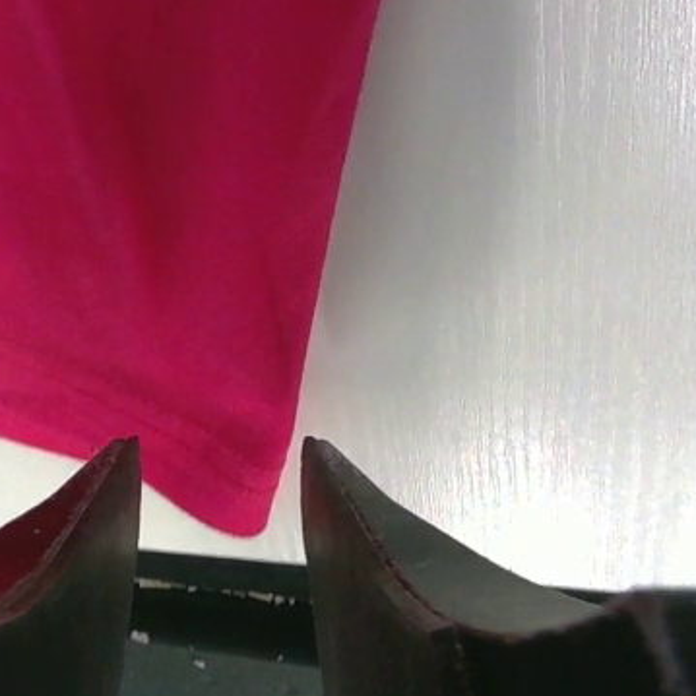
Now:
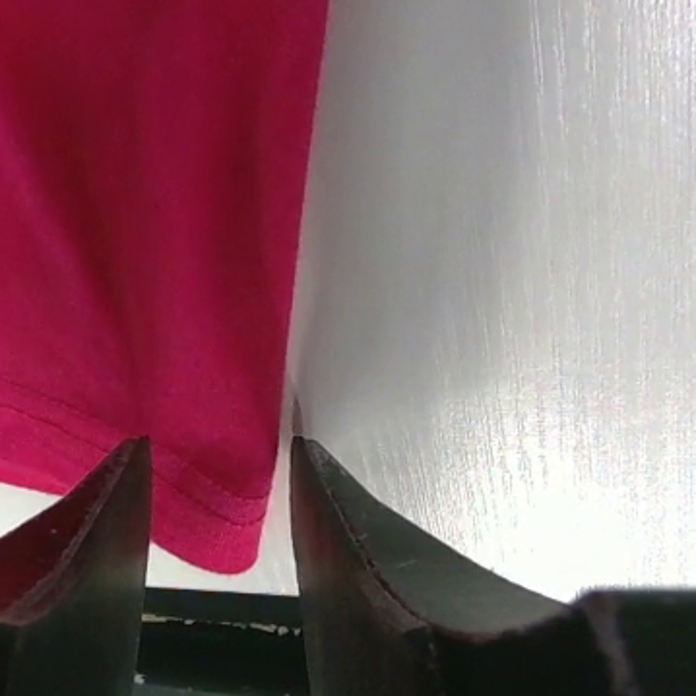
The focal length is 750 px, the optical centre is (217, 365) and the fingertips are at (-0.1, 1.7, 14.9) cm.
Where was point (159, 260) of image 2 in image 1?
[207, 254]
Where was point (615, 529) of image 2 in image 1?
[584, 513]
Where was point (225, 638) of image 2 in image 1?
[226, 604]
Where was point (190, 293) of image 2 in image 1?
[231, 283]
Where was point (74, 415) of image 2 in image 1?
[111, 388]
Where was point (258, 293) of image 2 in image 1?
[287, 291]
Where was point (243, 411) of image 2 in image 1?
[265, 391]
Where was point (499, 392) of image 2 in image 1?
[491, 386]
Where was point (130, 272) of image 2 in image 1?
[180, 263]
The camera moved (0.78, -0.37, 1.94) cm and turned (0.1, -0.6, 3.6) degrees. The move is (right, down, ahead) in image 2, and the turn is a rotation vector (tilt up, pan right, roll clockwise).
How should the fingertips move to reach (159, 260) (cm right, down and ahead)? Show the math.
In image 1: (207, 254)
Lens distortion: small
Corrected for the turn = (207, 254) rotated by (-0.1, 0.6, -3.6) degrees = (208, 256)
Shift in x = 208 - 159 = 49 px
Pixels from centre = 208 - 217 = -9 px
Depth = (focal length * move right - pixels from centre * move ahead) / shift = (750 * 0.78 - (-9) * 1.94) / 49 = (585 - (-17.46)) / 49 = 602.46 / 49 = 12.3 cm
Right of the camera = (x - centre x) * depth / focal length = (159 - 217) * 12.3 / 750 = -1.0 cm
Down from the camera = (y - centre y) * depth / focal length = (260 - 365) * 12.3 / 750 = -1.7 cm
Offset = (right, down, depth) - fingertips = (-1.0, -1.7, 12.3) - (-0.1, 1.7, 14.9) = (-0.9, -3.4, -2.6) cm
Between the fingers? no
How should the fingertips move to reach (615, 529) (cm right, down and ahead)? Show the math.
In image 1: (584, 513)
Lens distortion: small
Corrected for the turn = (584, 513) rotated by (-0.1, 0.6, -3.6) degrees = (603, 491)
Shift in y = 491 - 529 = -38 px
Pixels from centre = 491 - 365 = 126 px
Depth = (focal length * move down - pixels from centre * move ahead) / shift = (750 * (-0.37) - 126 * 1.94) / (-38) = (-277.5 - 244.44) / (-38) = -521.94 / (-38) = 13.7 cm
Right of the camera ~ 7.4 cm
Down from the camera ~ 3.1 cm
Offset = (right, down, depth) - fingertips = (7.4, 3.1, 13.7) - (-0.1, 1.7, 14.9) = (7.5, 1.4, -1.2) cm
Between the fingers? no
